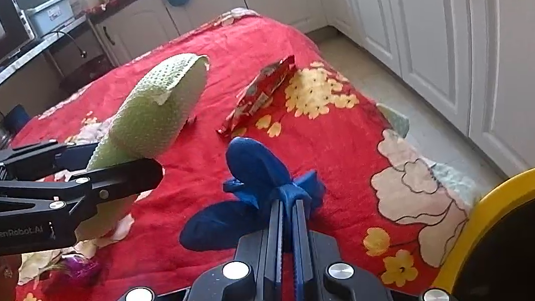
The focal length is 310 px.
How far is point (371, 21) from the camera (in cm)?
117.2
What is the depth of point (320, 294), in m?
0.074
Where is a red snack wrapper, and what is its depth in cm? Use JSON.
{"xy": [256, 95], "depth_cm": 31.9}
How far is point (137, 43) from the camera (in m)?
1.570
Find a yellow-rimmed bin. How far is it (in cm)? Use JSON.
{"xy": [527, 251], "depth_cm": 23.6}
